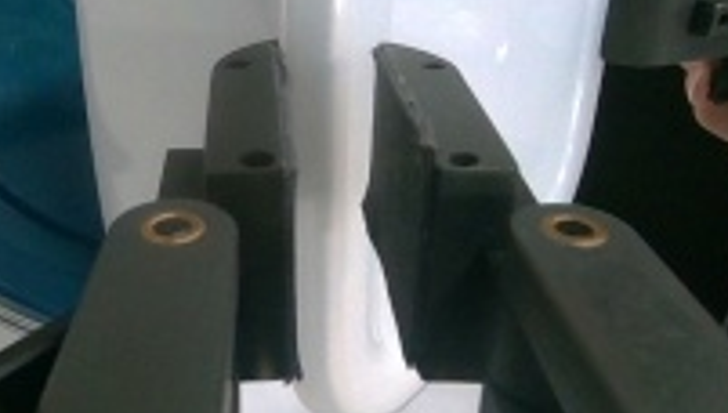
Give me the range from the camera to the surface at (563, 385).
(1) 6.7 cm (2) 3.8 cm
(1)
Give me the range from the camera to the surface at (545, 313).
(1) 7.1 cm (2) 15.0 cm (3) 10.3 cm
(1)
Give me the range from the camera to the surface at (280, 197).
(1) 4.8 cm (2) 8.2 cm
(2)
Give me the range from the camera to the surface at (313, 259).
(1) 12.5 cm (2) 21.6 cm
(1)
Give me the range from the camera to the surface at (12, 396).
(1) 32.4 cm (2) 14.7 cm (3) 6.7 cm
(3)
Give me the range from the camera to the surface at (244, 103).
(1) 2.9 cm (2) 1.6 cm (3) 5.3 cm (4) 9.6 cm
(4)
